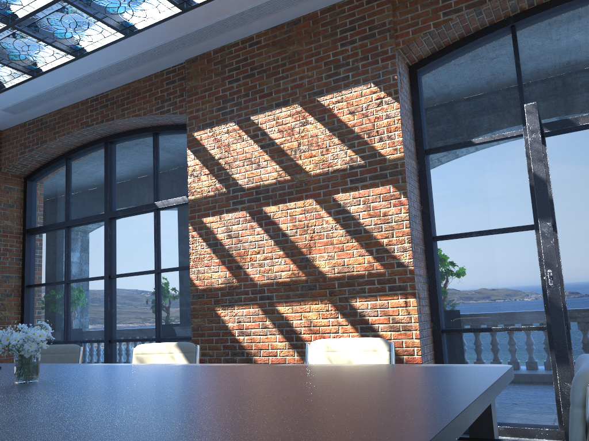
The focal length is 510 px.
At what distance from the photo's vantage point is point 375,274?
440 cm

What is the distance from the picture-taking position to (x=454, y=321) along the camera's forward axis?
14.8 feet

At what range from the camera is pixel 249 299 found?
5.03 meters

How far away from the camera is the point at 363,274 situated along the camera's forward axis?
4.46 metres

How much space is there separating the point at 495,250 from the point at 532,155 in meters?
1.09

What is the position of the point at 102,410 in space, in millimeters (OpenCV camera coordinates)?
(-606, 535, 1606)

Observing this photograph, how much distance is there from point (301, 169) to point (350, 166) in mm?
509

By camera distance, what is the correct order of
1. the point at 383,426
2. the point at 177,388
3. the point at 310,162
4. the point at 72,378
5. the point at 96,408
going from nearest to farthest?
the point at 383,426
the point at 96,408
the point at 177,388
the point at 72,378
the point at 310,162

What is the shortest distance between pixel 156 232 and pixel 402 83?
3.48 m

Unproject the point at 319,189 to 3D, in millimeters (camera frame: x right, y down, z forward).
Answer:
(234, -478, 4763)

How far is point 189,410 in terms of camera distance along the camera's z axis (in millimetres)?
1514

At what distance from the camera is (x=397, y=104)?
14.6 ft

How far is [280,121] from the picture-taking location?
505 centimetres

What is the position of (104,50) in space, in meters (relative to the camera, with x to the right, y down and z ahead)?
(-2.05, -2.06, 5.49)

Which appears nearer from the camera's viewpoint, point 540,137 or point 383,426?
point 383,426

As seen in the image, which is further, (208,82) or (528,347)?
(208,82)

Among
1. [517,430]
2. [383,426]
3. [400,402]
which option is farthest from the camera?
[517,430]

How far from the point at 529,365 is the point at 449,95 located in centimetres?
249

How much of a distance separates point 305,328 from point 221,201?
162 centimetres

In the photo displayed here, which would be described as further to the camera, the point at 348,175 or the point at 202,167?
the point at 202,167

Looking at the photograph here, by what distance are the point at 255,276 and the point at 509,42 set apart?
316 centimetres

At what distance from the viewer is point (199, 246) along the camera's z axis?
5.42 m

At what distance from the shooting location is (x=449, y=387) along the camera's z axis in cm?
170
